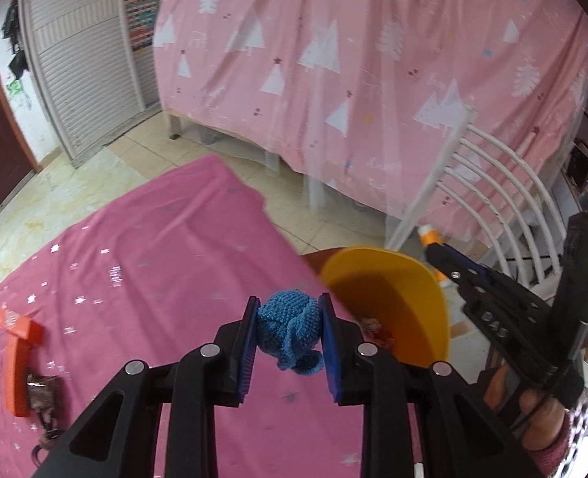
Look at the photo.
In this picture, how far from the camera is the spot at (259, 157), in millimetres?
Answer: The camera is 1292 mm from the spot at (259, 157).
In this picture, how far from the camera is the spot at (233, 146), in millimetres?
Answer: The camera is 1439 mm from the spot at (233, 146).
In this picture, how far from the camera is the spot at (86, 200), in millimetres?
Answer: The camera is 1194 mm from the spot at (86, 200).
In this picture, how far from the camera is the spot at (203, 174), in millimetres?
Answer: The camera is 281 mm from the spot at (203, 174).
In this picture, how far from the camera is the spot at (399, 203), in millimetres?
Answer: The camera is 898 mm from the spot at (399, 203).
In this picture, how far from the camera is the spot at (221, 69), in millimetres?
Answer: The camera is 972 mm from the spot at (221, 69).
